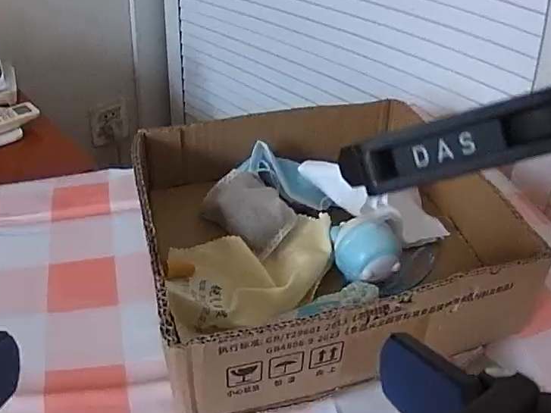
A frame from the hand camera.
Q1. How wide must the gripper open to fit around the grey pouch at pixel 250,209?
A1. Approx. 4.4 centimetres

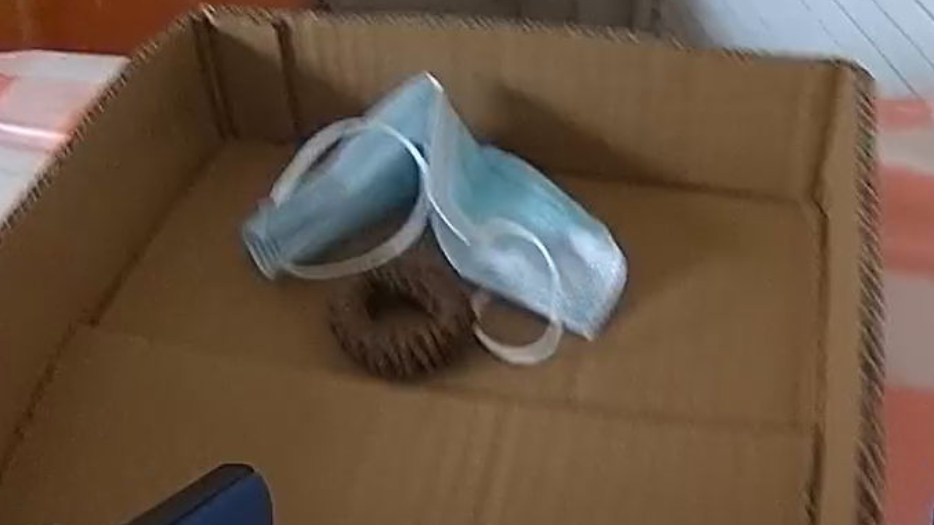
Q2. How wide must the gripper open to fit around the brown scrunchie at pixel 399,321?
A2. Approx. 4.2 centimetres

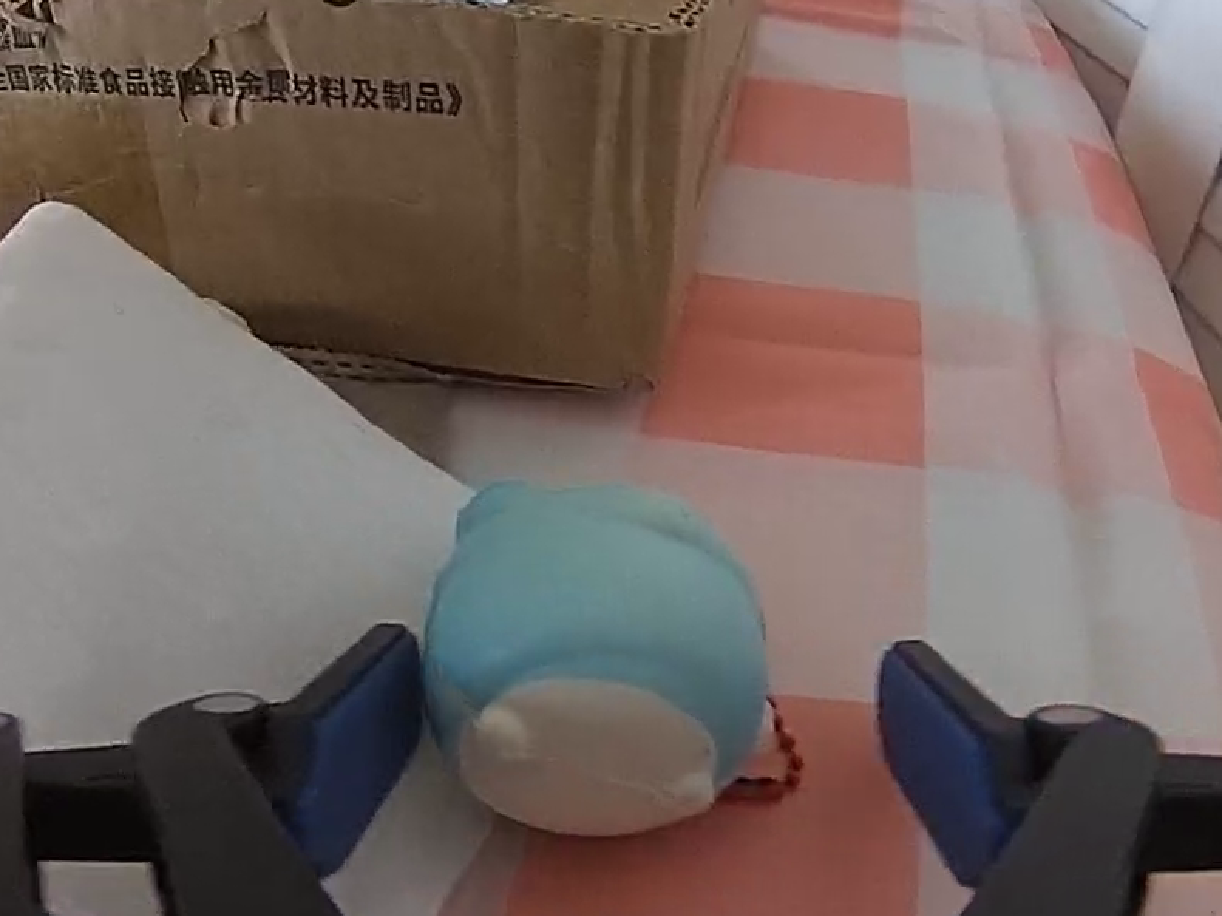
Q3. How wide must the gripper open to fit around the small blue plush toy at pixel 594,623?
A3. Approx. 4.2 centimetres

